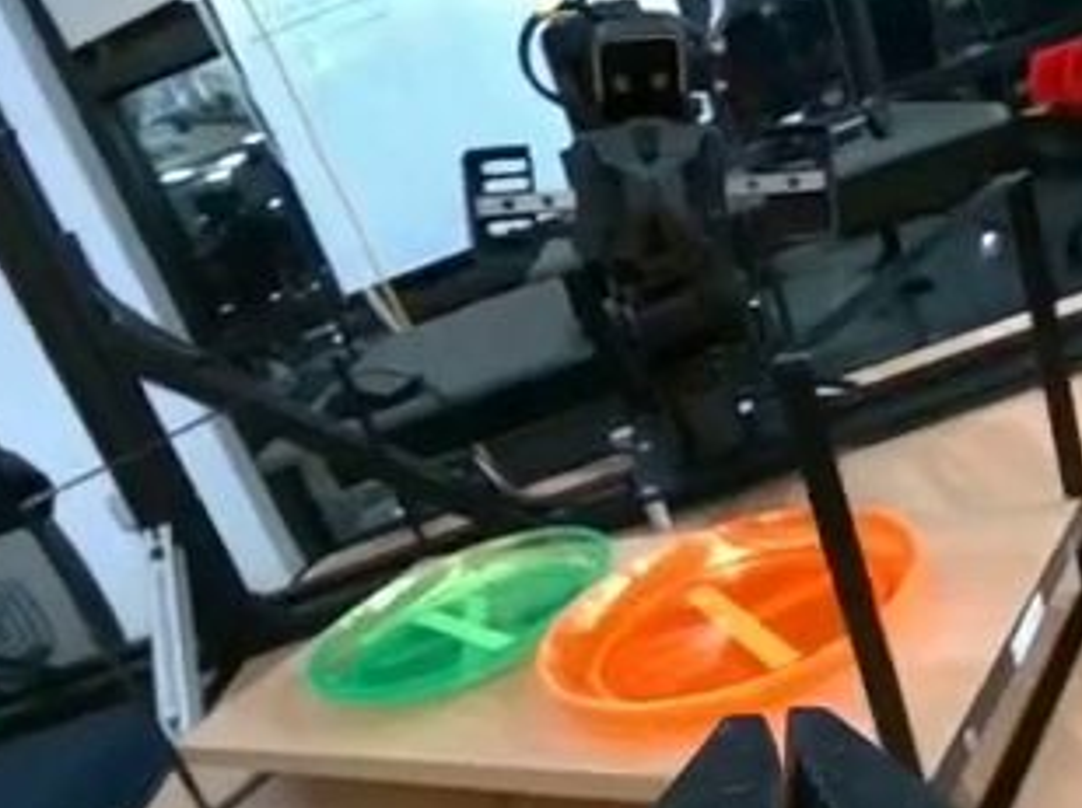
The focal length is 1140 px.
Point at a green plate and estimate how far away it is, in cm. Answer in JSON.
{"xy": [449, 627], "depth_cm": 57.1}
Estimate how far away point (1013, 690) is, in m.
0.428
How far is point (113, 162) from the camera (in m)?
3.166
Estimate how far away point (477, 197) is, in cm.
56.8
